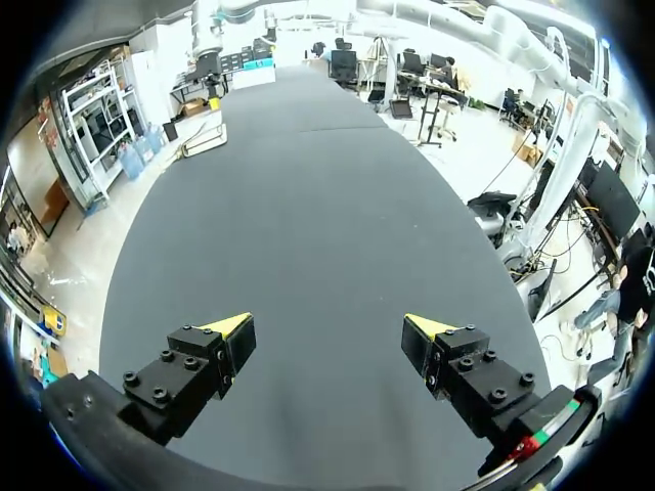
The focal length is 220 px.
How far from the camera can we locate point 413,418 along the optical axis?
0.521ft

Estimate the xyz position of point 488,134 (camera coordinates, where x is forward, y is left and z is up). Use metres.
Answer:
(2.771, -2.960, 2.006)

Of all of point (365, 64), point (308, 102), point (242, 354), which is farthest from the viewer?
point (365, 64)

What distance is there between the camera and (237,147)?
1.667 ft

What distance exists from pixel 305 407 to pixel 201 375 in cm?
17.3

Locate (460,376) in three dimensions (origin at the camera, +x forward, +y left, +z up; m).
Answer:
(0.052, -0.044, -0.044)

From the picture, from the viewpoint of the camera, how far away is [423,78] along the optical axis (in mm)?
1488

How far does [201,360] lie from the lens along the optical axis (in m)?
0.060

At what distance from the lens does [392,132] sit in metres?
0.543

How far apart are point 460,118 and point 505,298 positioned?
446.6 centimetres

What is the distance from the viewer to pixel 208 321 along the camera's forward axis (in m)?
0.231

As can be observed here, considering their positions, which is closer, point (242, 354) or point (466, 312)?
point (242, 354)

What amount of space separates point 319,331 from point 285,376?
2.55 inches

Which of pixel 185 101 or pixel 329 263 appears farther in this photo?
pixel 185 101

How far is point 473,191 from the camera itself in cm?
167.6

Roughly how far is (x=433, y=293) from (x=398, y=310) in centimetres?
5.5

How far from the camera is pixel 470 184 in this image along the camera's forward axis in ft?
5.703

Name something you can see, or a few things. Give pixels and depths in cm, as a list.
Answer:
- distant bag [206,138]: 56.4 cm
